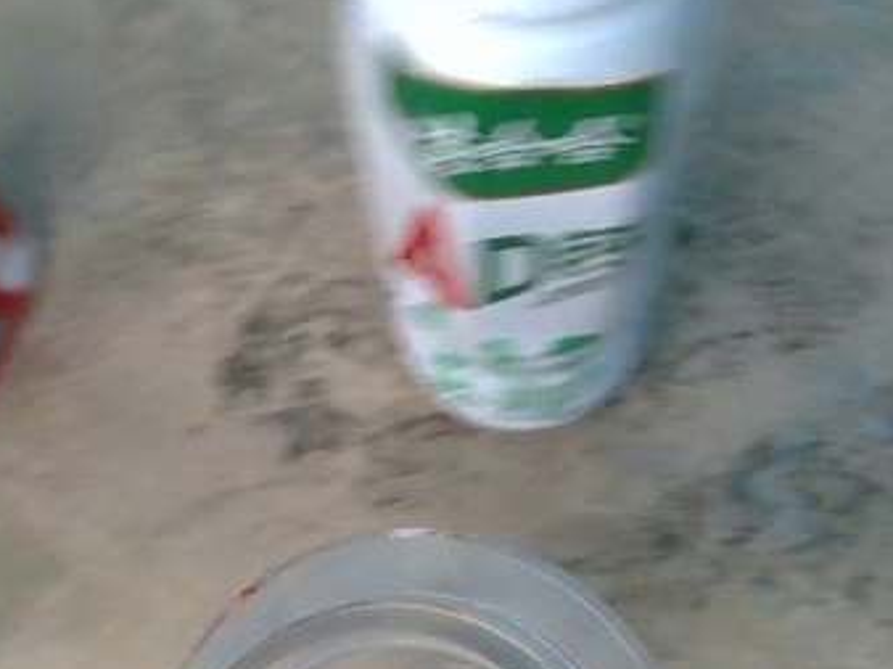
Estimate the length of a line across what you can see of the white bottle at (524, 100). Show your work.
Actual size ≈ 6.0 cm
Edge pixels: (350, 100), (701, 100)
Apparent size = 701 − 350 = 351 px
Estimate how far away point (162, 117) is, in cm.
33.3
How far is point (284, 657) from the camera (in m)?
0.103
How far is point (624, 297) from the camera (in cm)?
21.6
